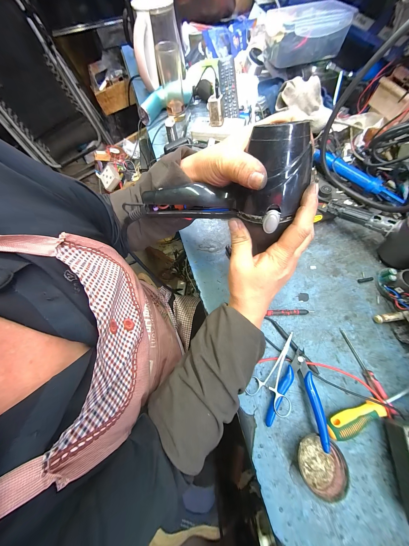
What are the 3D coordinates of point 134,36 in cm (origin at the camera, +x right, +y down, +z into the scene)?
(-21.2, -71.8, 52.9)

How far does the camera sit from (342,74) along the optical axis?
1.639 ft

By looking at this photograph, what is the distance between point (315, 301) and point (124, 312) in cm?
33.9

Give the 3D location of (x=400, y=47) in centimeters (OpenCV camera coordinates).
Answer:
(47.4, -54.3, 42.1)

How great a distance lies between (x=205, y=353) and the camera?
0.237m

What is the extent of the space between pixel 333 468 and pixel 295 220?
339 millimetres

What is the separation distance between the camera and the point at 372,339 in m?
0.308

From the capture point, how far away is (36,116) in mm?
1471

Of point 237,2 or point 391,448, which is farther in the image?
point 237,2

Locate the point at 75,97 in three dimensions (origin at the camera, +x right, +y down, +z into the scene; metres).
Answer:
(-0.986, -1.335, 1.332)

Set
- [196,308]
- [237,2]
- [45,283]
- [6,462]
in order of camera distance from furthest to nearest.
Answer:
[237,2] > [196,308] > [45,283] > [6,462]

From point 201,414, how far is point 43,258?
256 millimetres

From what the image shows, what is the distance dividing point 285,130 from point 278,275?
0.147 metres

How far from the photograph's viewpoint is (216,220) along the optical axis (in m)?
0.422

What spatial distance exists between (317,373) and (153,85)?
3.158 feet

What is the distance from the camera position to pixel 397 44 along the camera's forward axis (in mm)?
423

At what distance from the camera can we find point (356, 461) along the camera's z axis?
9.73 inches

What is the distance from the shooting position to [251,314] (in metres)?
0.234

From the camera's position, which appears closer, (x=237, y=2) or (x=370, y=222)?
(x=370, y=222)

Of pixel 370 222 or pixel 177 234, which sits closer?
pixel 370 222

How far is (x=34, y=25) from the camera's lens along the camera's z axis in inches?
43.97

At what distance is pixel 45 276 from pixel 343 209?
19.54 inches

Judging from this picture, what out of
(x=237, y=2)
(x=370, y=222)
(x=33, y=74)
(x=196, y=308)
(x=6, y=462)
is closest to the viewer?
(x=6, y=462)
